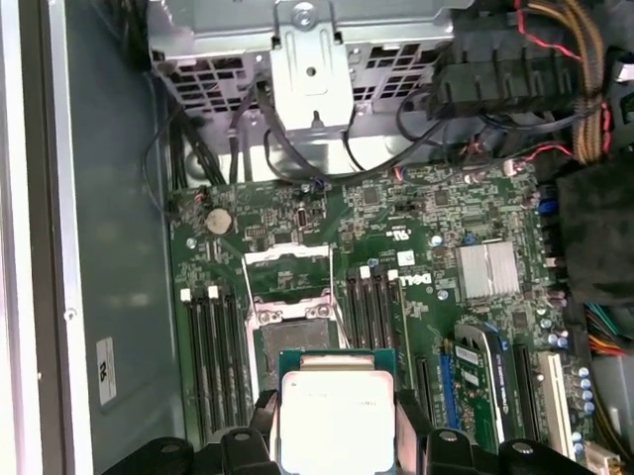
Do you think the cpu @ 336,424 or point 517,203 is closer to the camera? -> the cpu @ 336,424
10 cm — is point 154,315 closer than that to the camera? -> no
What's the distance to the open socket @ 293,332 from the camera position? -> approximately 30.8 cm
depth from camera for point 405,365 -> approximately 31.1 cm
Estimate depth: point 412,355. -> approximately 31.4 cm
How far is point 474,95 from where the picture was taken? -> approximately 25.8 cm
Determine the distance from point 405,365 to the cpu @ 336,424. -> approximately 17.9 cm
